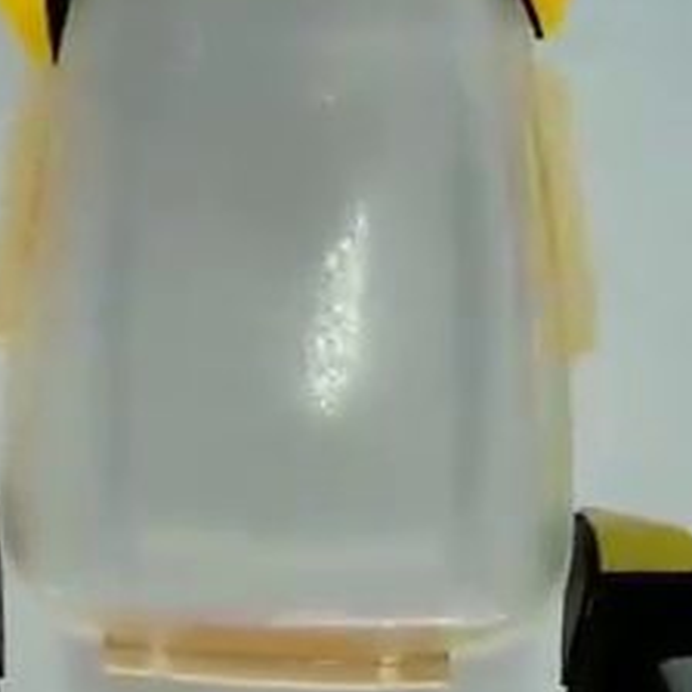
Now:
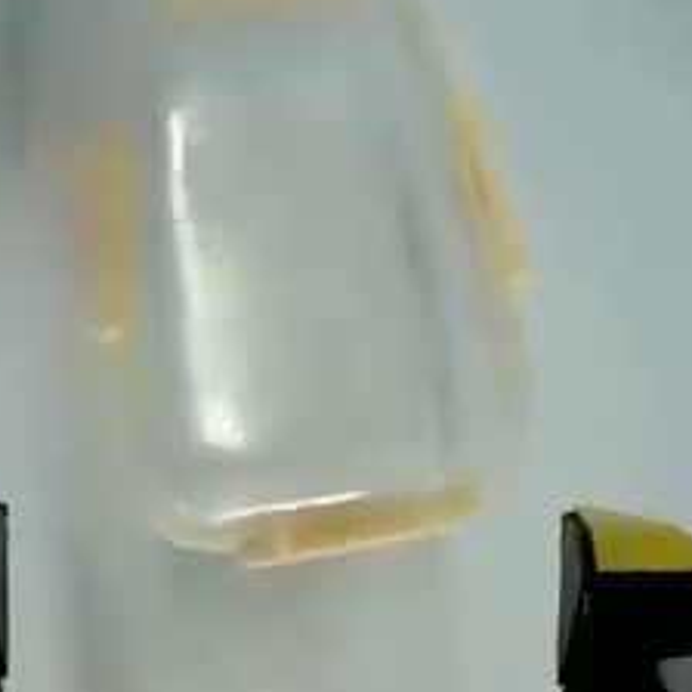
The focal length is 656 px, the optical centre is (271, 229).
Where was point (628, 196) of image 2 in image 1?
out of view
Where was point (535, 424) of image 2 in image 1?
out of view
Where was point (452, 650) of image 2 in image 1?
hidden
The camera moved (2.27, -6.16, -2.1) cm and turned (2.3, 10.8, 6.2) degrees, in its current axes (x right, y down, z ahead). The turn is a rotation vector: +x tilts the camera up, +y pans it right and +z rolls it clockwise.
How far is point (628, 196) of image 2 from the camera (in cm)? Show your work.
Same point in image 1: out of view, so can't triangulate
Depth by eye ≈ 27.5 cm
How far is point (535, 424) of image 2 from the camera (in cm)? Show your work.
Same point in image 1: out of view, so can't triangulate
Depth by eye ≈ 23.4 cm
